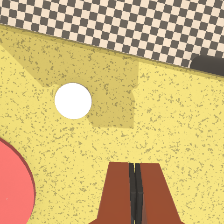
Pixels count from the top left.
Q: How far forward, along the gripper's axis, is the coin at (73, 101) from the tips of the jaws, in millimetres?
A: 43 mm.
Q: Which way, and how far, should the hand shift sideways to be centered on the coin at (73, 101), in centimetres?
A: 3.5 cm left.
